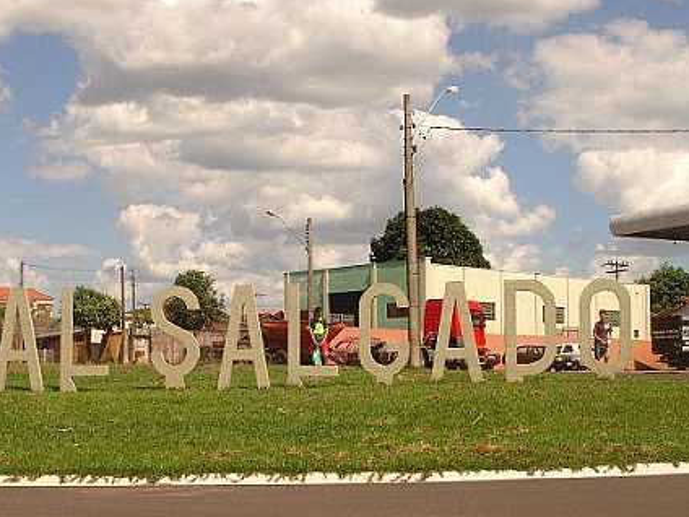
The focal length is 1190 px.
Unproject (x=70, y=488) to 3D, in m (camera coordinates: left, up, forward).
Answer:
(3.86, -3.24, 16.56)

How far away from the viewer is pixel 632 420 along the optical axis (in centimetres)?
2045

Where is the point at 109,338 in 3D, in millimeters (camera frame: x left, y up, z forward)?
(13713, -4705, 68906)

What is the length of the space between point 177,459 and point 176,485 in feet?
5.01

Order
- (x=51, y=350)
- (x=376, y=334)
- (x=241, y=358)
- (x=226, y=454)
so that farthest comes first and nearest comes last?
1. (x=51, y=350)
2. (x=376, y=334)
3. (x=241, y=358)
4. (x=226, y=454)

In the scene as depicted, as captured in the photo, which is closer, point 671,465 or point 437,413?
point 671,465

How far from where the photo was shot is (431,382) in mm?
26667

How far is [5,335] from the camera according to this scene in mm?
27093

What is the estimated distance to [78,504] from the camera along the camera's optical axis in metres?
14.5

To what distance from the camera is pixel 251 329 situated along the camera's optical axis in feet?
89.0

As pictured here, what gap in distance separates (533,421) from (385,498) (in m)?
6.13

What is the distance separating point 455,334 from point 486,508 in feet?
113

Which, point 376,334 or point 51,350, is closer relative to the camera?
point 376,334

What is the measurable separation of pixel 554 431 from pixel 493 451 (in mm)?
1680

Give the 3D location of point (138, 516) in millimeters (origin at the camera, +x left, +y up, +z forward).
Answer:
(2319, -2908, 13279)

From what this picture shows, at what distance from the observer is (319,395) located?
23.3m

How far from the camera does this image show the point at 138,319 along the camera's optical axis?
77.9m

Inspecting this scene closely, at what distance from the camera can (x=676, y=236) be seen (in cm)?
4781

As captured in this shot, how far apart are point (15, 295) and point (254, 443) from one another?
32.7 ft

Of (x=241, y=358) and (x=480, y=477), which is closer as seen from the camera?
(x=480, y=477)

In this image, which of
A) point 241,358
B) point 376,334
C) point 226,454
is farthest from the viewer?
point 376,334

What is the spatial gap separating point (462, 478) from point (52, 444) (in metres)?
7.04

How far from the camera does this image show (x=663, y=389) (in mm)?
24052
